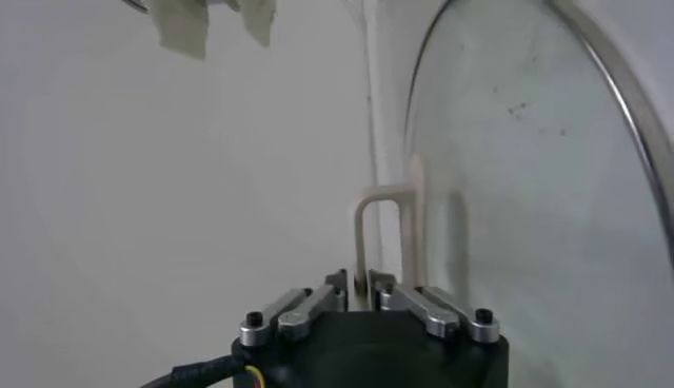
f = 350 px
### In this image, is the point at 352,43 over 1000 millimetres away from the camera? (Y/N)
N

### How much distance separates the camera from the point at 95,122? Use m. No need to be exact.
roughly 0.59 metres

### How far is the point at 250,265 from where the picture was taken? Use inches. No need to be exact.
roughly 25 inches

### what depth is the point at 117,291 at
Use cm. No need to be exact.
roughly 64 centimetres

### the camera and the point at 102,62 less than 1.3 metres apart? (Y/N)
Y

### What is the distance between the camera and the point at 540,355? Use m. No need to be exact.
roughly 0.16 metres

